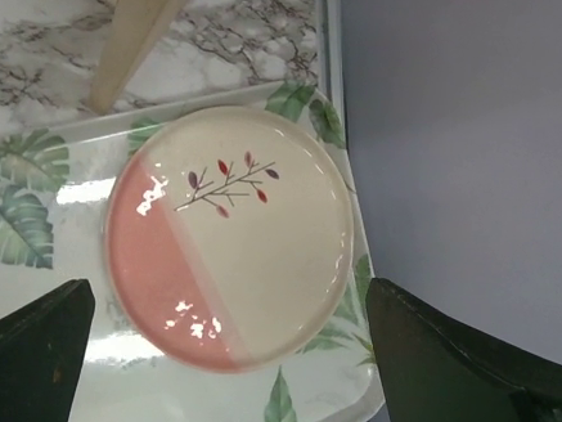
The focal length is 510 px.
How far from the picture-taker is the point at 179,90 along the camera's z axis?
1.306 feet

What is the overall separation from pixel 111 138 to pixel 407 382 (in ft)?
1.029

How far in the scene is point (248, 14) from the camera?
42.1cm

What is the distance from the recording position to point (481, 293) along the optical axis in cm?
37.2

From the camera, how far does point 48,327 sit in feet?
0.369

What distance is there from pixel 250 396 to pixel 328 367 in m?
0.077

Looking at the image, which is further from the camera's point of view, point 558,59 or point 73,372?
point 558,59

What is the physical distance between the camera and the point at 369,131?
47.6 cm

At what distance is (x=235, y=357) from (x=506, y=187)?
0.774 ft

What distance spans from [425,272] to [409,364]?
12.81 inches

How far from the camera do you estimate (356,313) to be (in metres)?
0.460

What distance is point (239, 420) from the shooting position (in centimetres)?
41.6

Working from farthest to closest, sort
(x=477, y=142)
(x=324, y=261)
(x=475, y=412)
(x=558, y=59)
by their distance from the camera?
(x=324, y=261)
(x=477, y=142)
(x=558, y=59)
(x=475, y=412)

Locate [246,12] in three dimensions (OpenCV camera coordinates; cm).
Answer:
(-2.9, -16.4, 42.0)

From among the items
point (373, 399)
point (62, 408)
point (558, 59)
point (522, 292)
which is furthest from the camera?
point (373, 399)

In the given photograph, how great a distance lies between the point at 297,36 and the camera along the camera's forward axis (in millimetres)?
441

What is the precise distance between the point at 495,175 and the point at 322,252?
150 millimetres

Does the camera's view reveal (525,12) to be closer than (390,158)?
Yes

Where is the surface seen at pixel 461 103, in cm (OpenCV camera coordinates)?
(13.1, -7.8, 37.8)

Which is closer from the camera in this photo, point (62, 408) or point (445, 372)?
point (445, 372)

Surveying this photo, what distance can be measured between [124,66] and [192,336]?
222 mm

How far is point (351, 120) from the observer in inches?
19.58

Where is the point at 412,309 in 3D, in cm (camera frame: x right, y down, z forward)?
(3.0, 2.2, 11.6)
